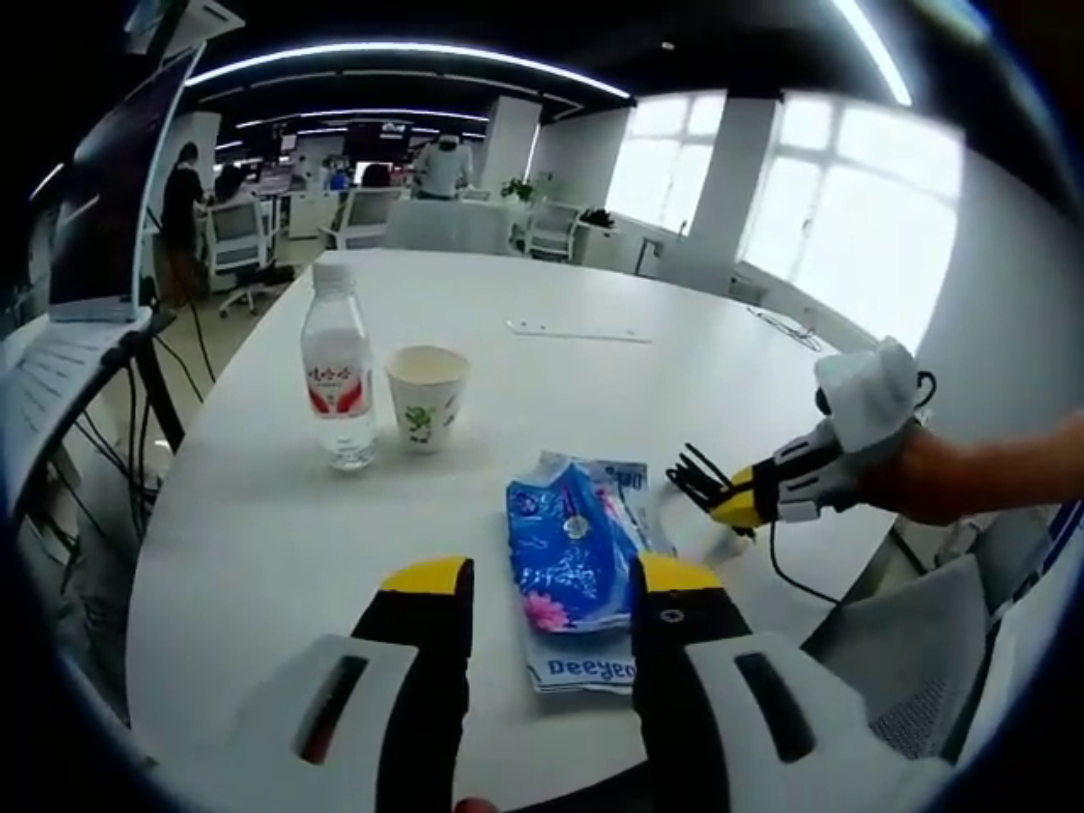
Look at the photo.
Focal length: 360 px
To drag a selection box from the center of the paper cup at (425, 397) to the center of the blue tissue packs at (571, 556) in top-origin pixel coordinates, would the y displacement be negative or positive? Positive.
A shout from the camera bounces off each object. Which of the thin flat strip at (576, 332) or the blue tissue packs at (571, 556) sends its echo back slower? The thin flat strip.
